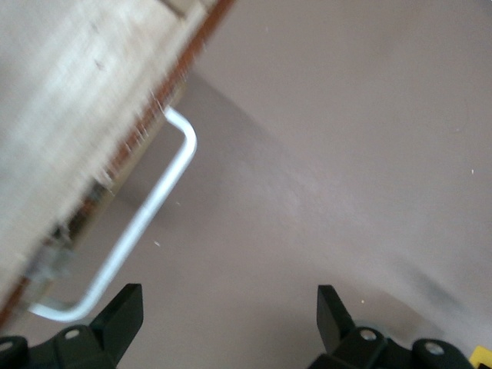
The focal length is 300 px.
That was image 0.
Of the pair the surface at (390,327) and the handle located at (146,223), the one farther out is the surface at (390,327).
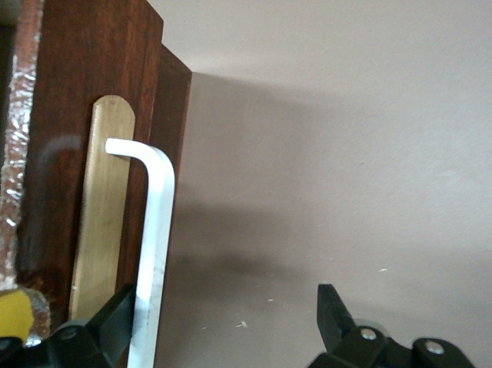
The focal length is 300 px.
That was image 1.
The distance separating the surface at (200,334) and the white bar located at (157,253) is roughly 190mm.
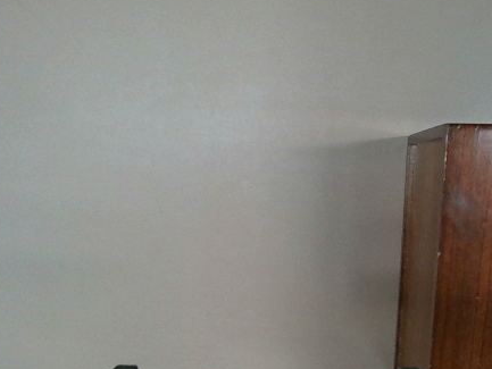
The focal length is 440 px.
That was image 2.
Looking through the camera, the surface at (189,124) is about 628mm away.
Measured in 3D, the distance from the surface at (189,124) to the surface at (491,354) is 463mm.
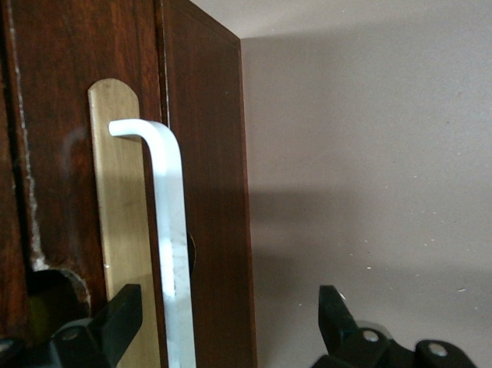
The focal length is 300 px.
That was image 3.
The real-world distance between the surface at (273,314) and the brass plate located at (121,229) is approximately 196mm.
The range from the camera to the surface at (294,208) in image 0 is 400mm.
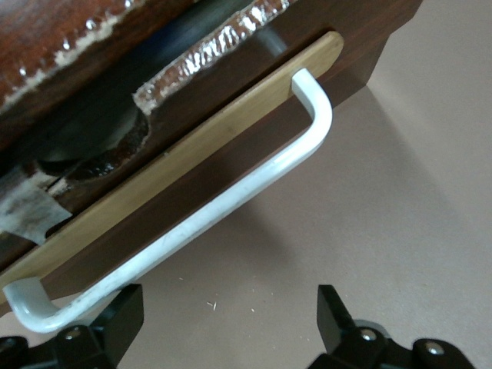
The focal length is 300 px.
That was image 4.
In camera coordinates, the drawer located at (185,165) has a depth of 150mm.
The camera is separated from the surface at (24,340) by 110mm.
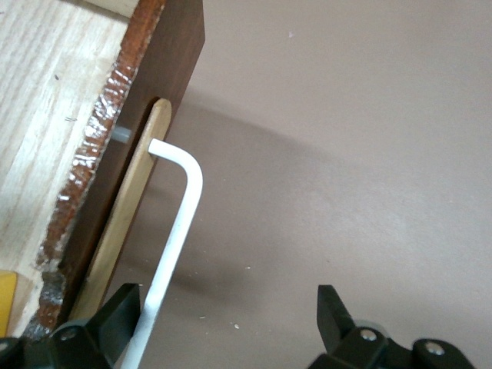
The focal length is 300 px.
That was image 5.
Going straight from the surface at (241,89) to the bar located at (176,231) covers 199mm.
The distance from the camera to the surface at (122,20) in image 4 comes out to 82mm.
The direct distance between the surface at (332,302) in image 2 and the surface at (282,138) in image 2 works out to 237mm.
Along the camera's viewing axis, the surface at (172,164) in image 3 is 138mm out.
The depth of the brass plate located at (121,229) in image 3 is 149mm.
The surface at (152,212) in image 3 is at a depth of 169mm.
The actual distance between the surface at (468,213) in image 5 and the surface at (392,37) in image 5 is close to 195mm.
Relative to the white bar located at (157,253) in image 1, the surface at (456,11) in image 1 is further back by 102mm.
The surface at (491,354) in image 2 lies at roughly 360mm from the camera.
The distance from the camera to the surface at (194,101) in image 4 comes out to 116mm.
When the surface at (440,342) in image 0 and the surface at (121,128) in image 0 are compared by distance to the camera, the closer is the surface at (440,342) in image 0.
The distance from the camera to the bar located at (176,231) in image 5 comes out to 140mm.
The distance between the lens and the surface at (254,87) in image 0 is 366mm.
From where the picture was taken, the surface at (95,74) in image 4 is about 89mm away.
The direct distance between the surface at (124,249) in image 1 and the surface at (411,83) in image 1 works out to 249mm.
